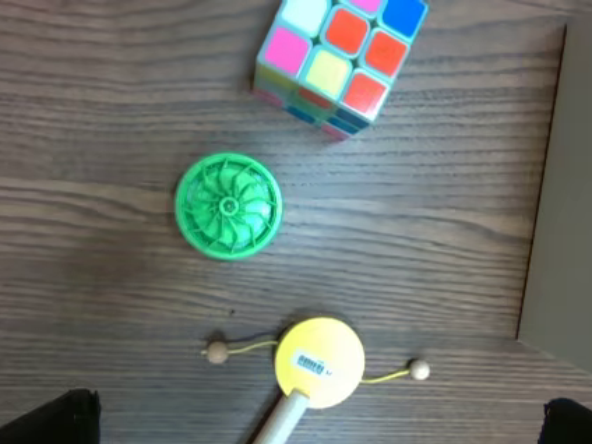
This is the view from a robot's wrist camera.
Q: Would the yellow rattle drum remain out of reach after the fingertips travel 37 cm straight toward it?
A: No.
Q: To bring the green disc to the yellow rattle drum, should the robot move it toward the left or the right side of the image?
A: Right.
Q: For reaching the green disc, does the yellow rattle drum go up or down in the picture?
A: Up.
